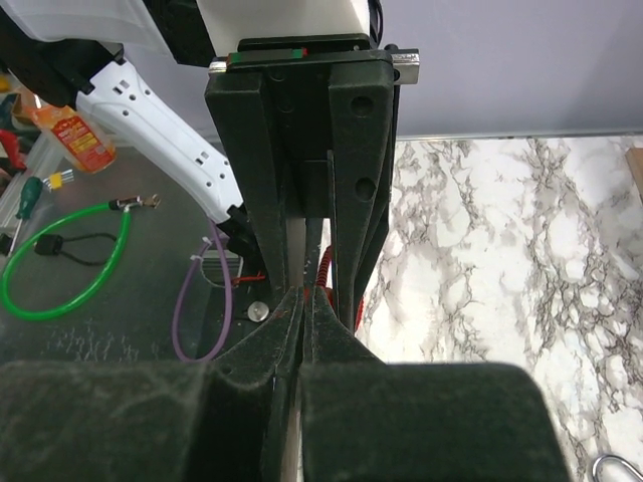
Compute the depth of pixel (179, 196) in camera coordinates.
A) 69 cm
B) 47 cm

A

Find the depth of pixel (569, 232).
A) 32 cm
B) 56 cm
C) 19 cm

B

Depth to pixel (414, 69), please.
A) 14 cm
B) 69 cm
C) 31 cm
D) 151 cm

A

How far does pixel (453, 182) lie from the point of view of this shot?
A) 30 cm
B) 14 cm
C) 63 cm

C

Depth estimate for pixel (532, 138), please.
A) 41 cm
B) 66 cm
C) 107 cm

B

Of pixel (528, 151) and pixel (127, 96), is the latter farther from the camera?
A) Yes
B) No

B

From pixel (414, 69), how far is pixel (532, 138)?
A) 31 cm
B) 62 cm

B

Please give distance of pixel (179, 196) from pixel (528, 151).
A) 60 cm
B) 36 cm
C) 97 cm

A

